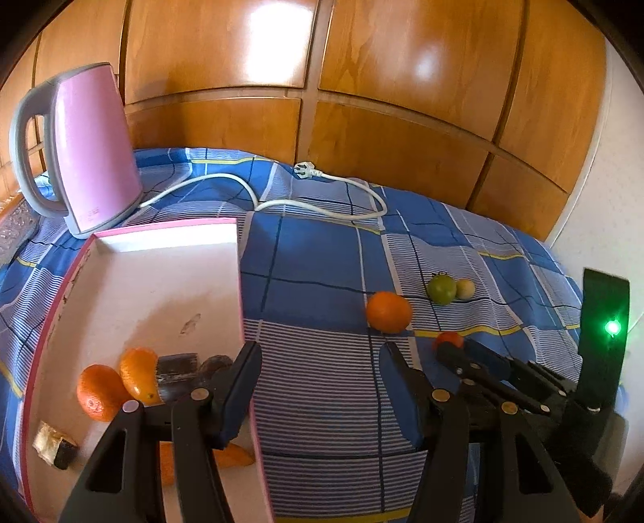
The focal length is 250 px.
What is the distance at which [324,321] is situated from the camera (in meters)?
0.21

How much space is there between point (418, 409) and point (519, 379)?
14.6 cm

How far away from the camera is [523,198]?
44.4 centimetres

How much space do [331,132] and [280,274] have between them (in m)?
0.30

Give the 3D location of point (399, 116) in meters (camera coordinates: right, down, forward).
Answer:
(0.142, -0.292, 0.352)

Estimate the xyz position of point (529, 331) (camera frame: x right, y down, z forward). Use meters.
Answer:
(0.258, 0.063, 0.220)

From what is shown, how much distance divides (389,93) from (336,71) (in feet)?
0.32

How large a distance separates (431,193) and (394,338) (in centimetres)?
38.2

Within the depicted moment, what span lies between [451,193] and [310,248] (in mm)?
382

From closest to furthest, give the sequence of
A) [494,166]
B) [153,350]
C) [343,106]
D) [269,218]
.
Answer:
1. [153,350]
2. [269,218]
3. [343,106]
4. [494,166]

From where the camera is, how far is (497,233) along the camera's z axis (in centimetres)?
41.4

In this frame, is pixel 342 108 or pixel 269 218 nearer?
pixel 269 218

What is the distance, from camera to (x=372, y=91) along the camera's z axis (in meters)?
0.32

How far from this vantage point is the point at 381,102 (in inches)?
13.28

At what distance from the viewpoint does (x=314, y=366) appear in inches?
7.03

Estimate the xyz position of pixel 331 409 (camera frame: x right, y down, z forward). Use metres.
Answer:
(0.008, 0.089, 0.155)

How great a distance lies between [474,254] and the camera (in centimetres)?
32.7

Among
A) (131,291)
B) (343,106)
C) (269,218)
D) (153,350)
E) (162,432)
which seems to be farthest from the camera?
(343,106)

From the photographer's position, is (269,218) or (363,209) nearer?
(269,218)

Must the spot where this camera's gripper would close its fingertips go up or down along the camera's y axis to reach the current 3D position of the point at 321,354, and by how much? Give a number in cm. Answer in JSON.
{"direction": "down", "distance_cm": 2.2}

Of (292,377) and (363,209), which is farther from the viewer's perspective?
(363,209)

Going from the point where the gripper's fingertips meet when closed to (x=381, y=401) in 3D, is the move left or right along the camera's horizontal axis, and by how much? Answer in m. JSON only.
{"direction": "right", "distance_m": 0.046}

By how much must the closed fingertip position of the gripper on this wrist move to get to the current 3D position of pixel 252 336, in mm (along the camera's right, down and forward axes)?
(-53, 9, 57)

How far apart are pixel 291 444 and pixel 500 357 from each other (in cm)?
16.7

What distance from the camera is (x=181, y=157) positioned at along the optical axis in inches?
14.26

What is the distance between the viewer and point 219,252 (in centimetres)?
23.8

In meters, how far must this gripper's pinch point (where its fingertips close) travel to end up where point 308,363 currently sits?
0.06
